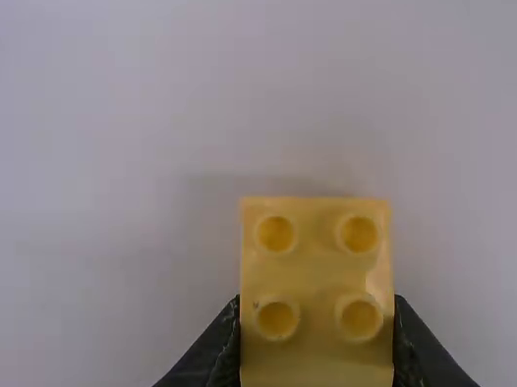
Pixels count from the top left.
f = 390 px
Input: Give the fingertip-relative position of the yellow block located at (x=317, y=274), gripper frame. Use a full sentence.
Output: The three-part move needed to put the fingertips on the yellow block located at (x=317, y=274) is 0.2 centimeters to the right, 2.1 centimeters up and 0.8 centimeters back.
